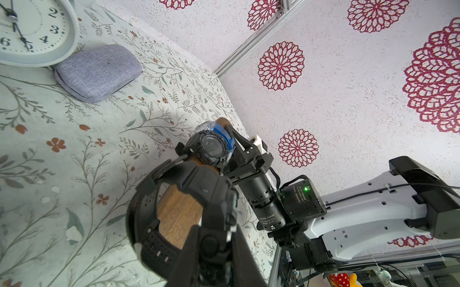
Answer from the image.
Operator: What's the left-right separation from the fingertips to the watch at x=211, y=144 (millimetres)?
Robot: left: 11
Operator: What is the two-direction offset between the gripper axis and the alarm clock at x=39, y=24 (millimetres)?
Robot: left: 183 / up: 115
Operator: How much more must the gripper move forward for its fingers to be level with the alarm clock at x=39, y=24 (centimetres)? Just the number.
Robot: 13.4
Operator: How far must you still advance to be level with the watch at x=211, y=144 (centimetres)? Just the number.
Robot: 14.4
